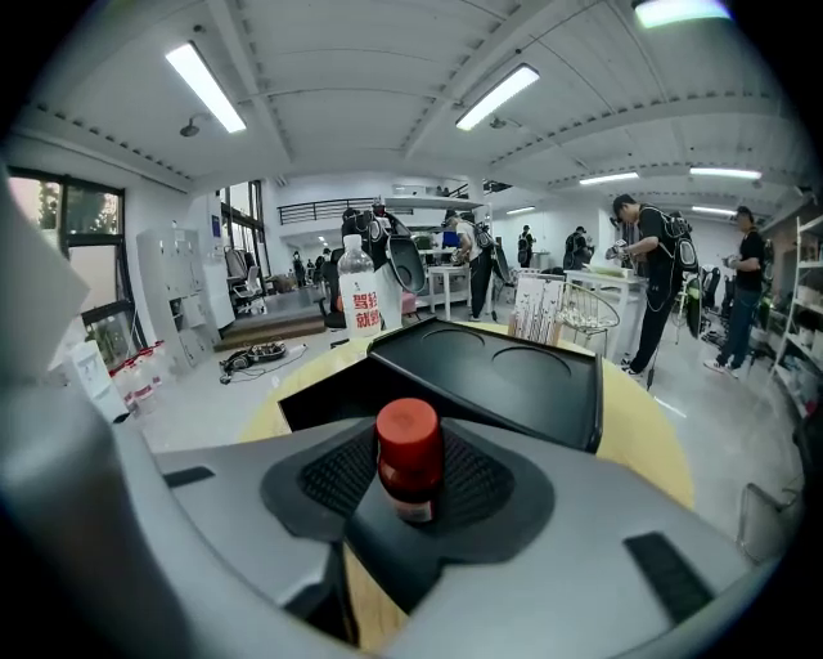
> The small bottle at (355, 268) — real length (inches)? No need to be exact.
Around 7 inches long.
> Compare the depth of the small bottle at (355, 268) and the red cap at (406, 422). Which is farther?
The small bottle is the more distant one.
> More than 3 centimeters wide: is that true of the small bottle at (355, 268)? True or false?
true
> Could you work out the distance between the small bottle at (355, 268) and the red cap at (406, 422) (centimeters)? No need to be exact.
About 27 centimeters, straight-line.
